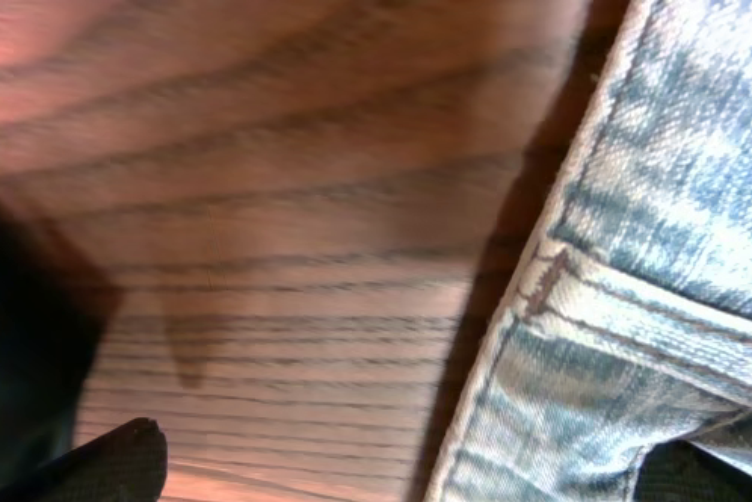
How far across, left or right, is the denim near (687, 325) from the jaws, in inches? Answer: right: 1.9
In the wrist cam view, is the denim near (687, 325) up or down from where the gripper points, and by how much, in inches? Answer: up: 1.1
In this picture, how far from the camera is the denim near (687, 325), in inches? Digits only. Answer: 3.2
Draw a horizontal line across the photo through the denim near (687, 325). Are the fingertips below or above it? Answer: below
